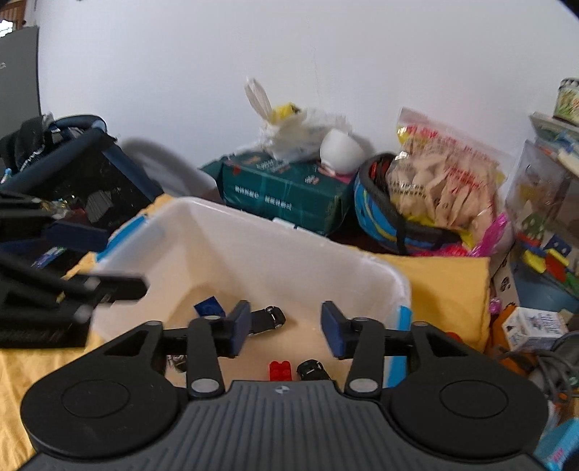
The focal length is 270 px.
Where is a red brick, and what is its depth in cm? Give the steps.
Position in the image: (280, 370)
Edges: (268, 371), (292, 370)
Apparent span = sqrt((292 - 268)**2 + (371 - 370)**2) = 24 px
Actual span ~ 2.5 cm
Depth = focal length * actual span / apparent span = 270 * 2.5 / 24 = 28.1 cm
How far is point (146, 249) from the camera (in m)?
0.252
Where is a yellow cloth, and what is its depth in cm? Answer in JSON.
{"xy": [444, 286], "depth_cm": 31.5}
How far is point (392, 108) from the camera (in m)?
0.482
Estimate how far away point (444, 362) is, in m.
0.060
